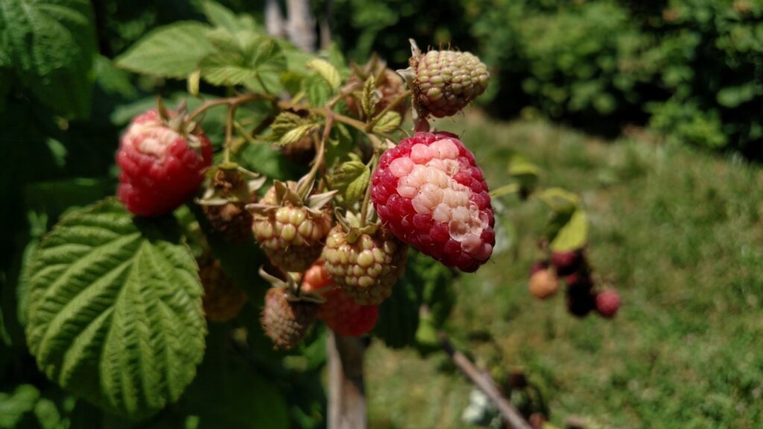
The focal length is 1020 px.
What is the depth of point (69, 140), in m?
0.25
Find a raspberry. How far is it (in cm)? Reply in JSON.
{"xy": [437, 199], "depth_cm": 16.4}
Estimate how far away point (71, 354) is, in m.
0.20
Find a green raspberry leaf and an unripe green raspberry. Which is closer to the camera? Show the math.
Green raspberry leaf: pixel (116, 309), depth ≈ 20.6 cm
Unripe green raspberry: pixel (290, 232), depth ≈ 18.3 cm
Compare the depths: 18.3 < 20.6
Closer to the camera: unripe green raspberry
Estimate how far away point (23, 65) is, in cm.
20.9
